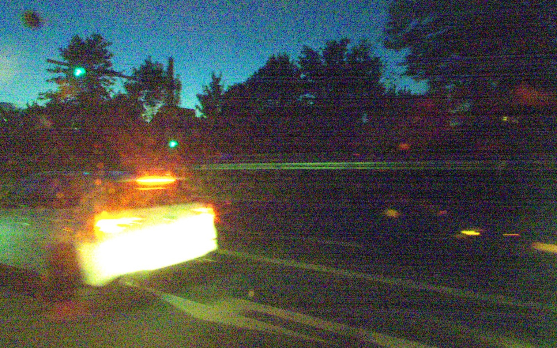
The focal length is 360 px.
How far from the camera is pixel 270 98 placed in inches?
1873

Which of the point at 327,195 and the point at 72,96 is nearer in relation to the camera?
the point at 327,195

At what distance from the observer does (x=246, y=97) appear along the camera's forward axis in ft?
162

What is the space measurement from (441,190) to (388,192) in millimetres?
1930

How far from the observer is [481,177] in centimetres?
1238

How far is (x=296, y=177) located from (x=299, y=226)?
798 centimetres

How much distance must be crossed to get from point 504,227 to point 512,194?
2.92 meters

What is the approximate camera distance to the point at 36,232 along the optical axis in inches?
177

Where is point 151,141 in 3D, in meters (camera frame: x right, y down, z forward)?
(-9.46, -2.38, 27.67)

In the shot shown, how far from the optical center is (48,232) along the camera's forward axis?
431cm

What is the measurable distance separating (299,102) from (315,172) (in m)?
30.0

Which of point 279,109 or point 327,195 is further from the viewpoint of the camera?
point 279,109

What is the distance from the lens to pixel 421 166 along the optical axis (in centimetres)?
1346

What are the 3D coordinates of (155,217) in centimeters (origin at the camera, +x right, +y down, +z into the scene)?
(-140, 48, 427)

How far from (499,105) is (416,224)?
11.0 metres

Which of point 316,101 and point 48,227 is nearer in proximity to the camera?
point 48,227

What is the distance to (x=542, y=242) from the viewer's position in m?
7.14

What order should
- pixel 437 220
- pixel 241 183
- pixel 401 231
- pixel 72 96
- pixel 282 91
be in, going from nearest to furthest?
1. pixel 401 231
2. pixel 437 220
3. pixel 241 183
4. pixel 72 96
5. pixel 282 91

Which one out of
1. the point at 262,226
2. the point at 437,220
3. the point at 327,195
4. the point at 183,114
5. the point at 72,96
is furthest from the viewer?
the point at 72,96

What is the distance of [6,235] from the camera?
16.2ft

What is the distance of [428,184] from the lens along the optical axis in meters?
13.1

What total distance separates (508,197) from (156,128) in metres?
24.1

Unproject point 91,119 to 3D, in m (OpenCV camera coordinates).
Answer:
(-18.23, -5.15, 36.51)
